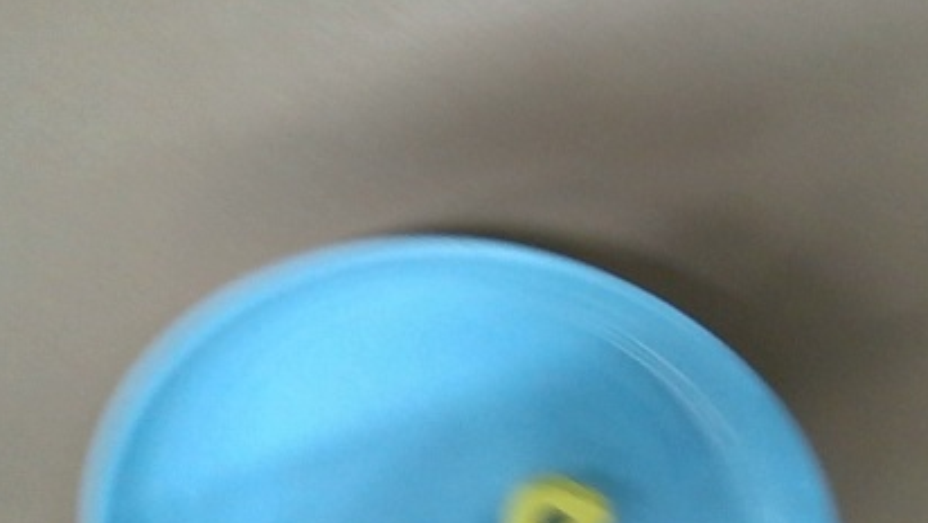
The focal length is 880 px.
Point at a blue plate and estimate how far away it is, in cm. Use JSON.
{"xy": [341, 418], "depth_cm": 22.9}
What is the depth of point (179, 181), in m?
0.22
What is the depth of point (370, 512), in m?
0.24
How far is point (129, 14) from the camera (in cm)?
20.3
